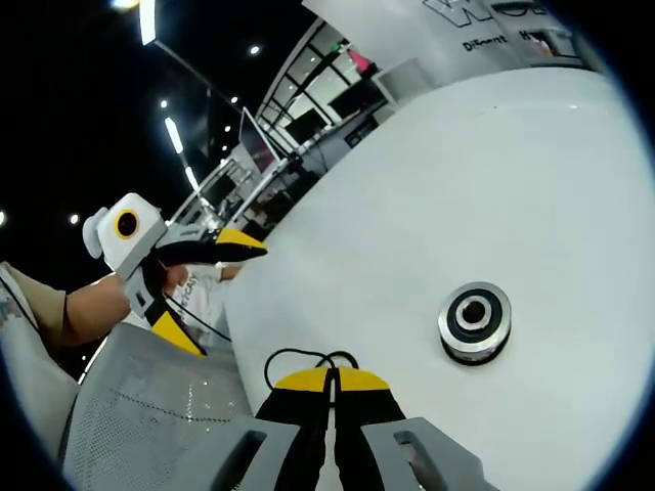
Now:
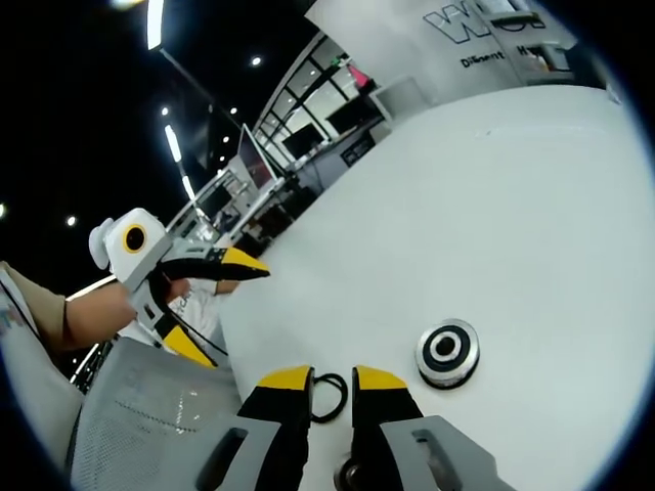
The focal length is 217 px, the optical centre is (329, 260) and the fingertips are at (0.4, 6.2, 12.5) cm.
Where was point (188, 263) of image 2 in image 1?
[183, 246]
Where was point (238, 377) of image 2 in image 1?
[241, 364]
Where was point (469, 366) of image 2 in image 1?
[502, 335]
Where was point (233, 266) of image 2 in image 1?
[228, 245]
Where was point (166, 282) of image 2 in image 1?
[162, 269]
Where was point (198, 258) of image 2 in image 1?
[192, 240]
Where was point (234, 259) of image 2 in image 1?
[229, 238]
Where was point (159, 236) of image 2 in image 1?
[152, 221]
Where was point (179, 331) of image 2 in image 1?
[168, 318]
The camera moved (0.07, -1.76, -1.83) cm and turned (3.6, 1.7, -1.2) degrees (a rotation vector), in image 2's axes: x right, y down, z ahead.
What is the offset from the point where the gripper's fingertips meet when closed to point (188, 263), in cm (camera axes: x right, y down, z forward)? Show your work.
In image 1: (183, 246)
Lens distortion: too large to triangulate
Depth by eye ~ 19.0 cm
Right of the camera ~ -14.6 cm
Down from the camera ~ 0.3 cm
Offset = (right, down, depth) - fingertips = (-14.6, 0.3, 19.0) - (0.4, 6.2, 12.5) = (-15.0, -5.9, 6.5) cm
Between the fingers? no
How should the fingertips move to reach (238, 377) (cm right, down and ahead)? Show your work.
In image 1: (241, 364)
Lens distortion: too large to triangulate
Depth by eye ~ 24.7 cm
Right of the camera ~ -12.5 cm
Down from the camera ~ 16.2 cm
Offset = (right, down, depth) - fingertips = (-12.5, 16.2, 24.7) - (0.4, 6.2, 12.5) = (-12.9, 10.0, 12.2) cm
Between the fingers? no
